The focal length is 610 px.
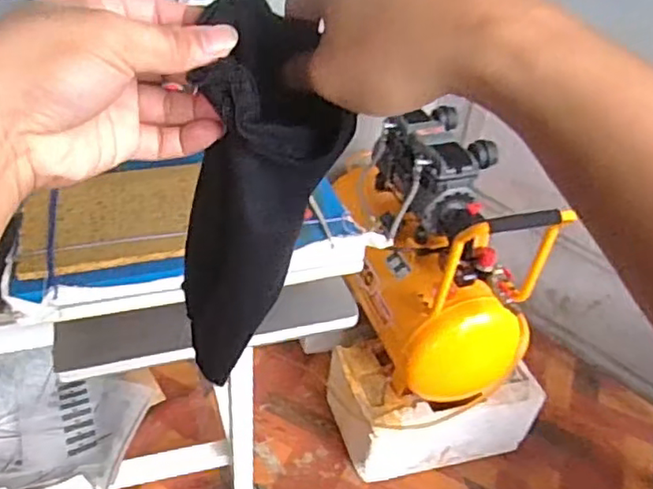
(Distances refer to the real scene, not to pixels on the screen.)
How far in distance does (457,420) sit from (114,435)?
87.0 cm

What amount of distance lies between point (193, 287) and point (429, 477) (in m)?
1.491

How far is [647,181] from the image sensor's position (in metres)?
0.224

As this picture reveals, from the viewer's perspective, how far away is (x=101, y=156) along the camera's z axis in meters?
0.270

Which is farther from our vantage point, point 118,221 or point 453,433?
point 453,433

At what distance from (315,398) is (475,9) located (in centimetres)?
170.3

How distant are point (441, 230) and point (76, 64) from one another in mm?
1282

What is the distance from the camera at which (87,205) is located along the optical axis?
2.447 ft

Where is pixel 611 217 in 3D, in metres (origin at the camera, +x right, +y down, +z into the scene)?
(0.105, -0.011, 0.245)

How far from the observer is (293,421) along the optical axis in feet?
5.948

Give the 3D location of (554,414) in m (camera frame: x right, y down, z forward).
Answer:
(0.678, 0.512, 1.990)

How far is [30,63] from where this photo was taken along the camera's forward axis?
213 millimetres

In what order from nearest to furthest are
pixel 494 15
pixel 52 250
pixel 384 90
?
pixel 494 15 < pixel 384 90 < pixel 52 250

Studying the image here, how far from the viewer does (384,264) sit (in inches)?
61.45

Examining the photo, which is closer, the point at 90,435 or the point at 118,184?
the point at 118,184

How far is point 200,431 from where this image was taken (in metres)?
1.800

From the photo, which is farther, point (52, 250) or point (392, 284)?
point (392, 284)

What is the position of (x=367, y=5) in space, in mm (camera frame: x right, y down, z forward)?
(16, -98, 248)

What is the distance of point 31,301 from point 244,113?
0.479 metres

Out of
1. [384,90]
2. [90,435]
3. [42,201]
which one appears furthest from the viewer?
[90,435]

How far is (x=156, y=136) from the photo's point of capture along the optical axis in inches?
11.91

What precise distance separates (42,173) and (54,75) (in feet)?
0.141

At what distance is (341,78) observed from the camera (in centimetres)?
26.7
